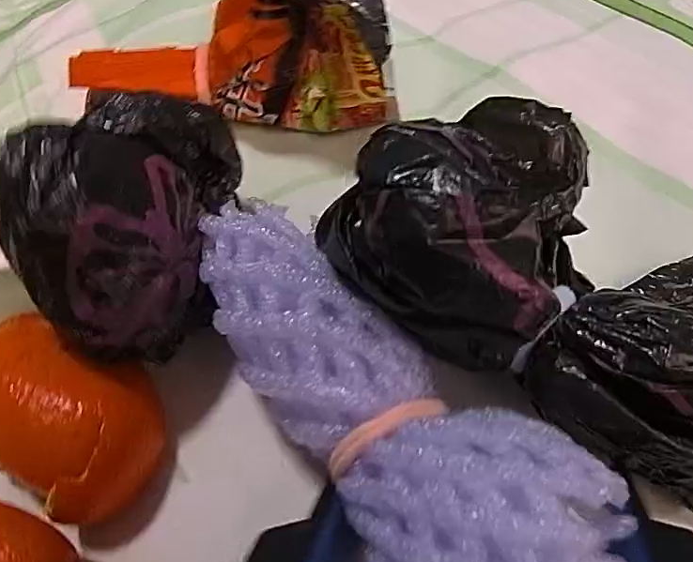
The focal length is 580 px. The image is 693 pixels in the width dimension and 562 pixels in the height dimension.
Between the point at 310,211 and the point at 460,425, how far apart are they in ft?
0.344

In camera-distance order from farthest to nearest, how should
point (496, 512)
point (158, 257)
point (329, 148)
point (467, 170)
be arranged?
point (329, 148), point (158, 257), point (467, 170), point (496, 512)

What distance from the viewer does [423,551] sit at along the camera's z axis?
0.086 metres

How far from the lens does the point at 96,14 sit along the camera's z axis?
12.33 inches

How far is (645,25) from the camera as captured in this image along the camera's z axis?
0.765 feet

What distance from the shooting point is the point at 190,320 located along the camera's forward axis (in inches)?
5.51

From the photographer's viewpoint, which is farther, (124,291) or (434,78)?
(434,78)

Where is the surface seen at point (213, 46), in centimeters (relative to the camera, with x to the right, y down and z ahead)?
(-5.1, -8.4, 19.4)

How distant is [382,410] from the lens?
0.105 meters

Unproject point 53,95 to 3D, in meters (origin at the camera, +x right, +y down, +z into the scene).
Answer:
(-0.155, -0.095, 0.260)

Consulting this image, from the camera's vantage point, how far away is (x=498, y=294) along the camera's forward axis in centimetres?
10.1

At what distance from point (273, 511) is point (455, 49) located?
0.653 ft

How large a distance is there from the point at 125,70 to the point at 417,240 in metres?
0.148

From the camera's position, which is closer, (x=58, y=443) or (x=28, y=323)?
(x=58, y=443)

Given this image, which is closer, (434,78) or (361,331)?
(361,331)

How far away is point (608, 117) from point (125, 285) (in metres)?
0.175

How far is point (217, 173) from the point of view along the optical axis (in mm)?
150

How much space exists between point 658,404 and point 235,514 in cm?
9.7

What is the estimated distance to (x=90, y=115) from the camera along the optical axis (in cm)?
13.1

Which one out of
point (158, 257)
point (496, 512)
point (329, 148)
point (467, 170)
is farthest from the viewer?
point (329, 148)

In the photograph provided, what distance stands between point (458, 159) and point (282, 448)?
79mm

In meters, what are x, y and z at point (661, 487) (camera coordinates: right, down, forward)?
(0.065, 0.044, 0.104)

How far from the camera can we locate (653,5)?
24.6 cm
